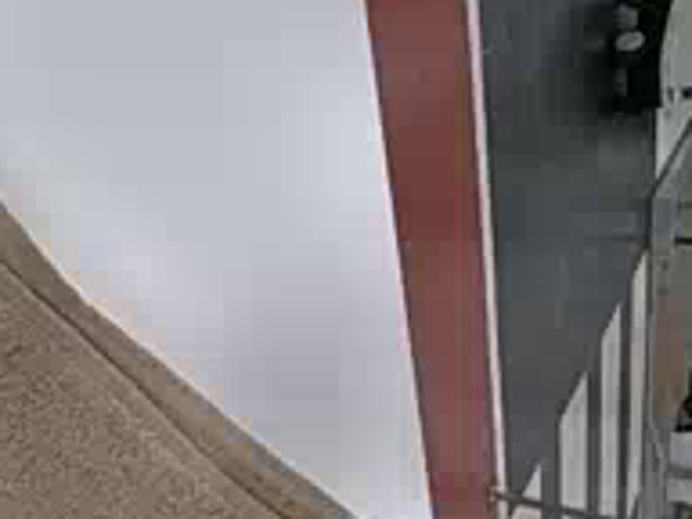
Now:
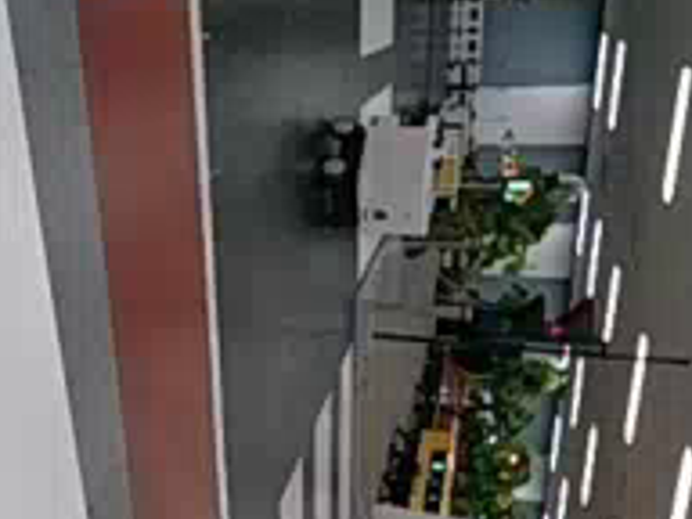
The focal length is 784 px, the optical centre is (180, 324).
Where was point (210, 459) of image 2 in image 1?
[482, 370]
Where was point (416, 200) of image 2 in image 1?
out of view
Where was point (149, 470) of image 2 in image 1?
[417, 377]
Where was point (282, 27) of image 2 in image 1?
out of view
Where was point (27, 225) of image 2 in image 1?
out of view
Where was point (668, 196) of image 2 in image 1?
out of view
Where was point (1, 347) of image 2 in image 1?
[314, 108]
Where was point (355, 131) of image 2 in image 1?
out of view
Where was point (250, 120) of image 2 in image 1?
out of view
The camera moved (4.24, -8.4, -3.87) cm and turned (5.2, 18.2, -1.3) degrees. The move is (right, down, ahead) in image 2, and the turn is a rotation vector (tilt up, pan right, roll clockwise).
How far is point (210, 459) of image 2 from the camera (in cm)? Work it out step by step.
Match in image 1: (482, 370)
Lens distortion: small
With the camera's turn undone = (482, 370) rotated by (-5.2, -18.2, 1.3) degrees = (219, 441)
Parallax in y = 441 - 459 = -18 px
Pixels from centre = 441 - 324 = 117 px
Depth = (focal length * move down - pixels from centre * move ahead) / parallax = (784 * (-8.4) - 117 * (-3.87)) / (-18) = (-6585.6 - (-452.79)) / (-18) = -6132.81 / (-18) = 340.7 cm
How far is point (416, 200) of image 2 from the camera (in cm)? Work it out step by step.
Match in image 1: out of view, so can't triangulate
Estimated depth: about 484.4 cm
